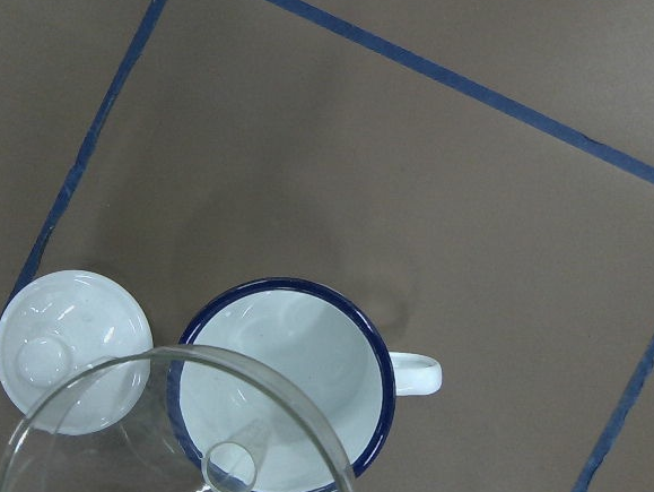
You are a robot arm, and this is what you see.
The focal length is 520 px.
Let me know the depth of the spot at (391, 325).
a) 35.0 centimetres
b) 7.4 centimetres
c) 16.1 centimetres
a
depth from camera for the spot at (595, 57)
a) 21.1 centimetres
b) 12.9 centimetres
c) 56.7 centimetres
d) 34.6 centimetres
d
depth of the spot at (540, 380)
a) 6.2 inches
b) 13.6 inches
b
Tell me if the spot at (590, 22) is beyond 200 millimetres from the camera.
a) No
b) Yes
b
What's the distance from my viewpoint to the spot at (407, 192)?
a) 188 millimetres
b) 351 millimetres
b
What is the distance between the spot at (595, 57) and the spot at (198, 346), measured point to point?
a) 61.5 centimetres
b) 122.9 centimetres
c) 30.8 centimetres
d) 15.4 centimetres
c
